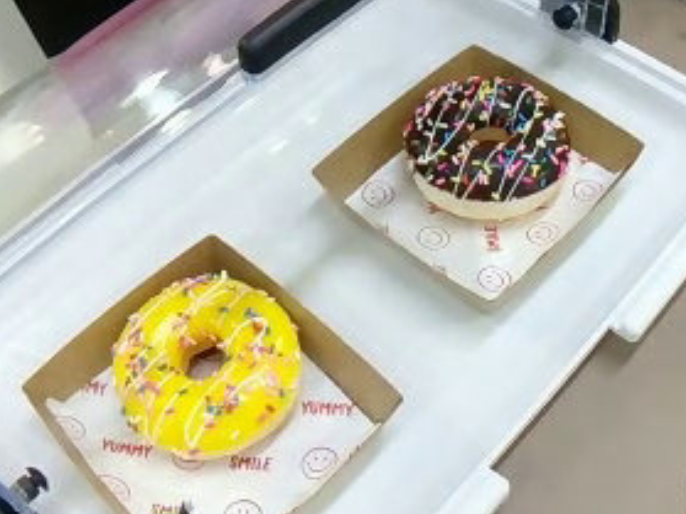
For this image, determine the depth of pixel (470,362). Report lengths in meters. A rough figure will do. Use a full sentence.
Pixel (470,362) appears at a camera distance of 0.45 m.
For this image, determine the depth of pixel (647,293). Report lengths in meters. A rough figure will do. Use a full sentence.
Pixel (647,293) appears at a camera distance of 0.44 m.
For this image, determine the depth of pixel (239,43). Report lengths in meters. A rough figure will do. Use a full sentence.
Pixel (239,43) appears at a camera distance of 0.31 m.
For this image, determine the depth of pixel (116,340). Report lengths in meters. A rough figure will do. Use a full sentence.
Pixel (116,340) appears at a camera distance of 0.45 m.
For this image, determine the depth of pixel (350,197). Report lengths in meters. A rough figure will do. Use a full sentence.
Pixel (350,197) appears at a camera distance of 0.51 m.
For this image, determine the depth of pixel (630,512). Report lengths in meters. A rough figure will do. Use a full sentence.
Pixel (630,512) appears at a camera distance of 0.40 m.
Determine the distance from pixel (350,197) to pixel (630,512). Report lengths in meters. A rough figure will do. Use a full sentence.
A string stretched from pixel (350,197) to pixel (630,512) would measure 0.23 m.
